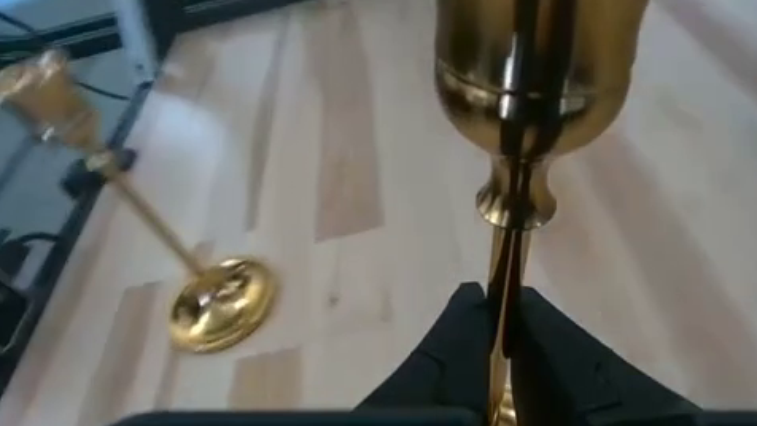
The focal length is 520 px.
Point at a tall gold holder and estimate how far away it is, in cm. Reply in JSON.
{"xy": [228, 294], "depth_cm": 30.3}
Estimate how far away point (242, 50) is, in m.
0.55
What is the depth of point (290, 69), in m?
0.50
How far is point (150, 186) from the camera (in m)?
0.41
